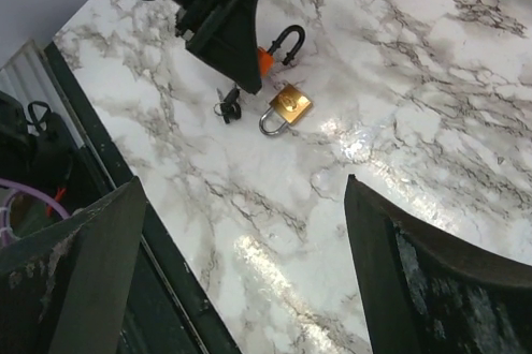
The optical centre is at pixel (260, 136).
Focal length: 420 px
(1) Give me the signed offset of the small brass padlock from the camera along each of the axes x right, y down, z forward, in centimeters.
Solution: (3.1, -3.3, 43.4)
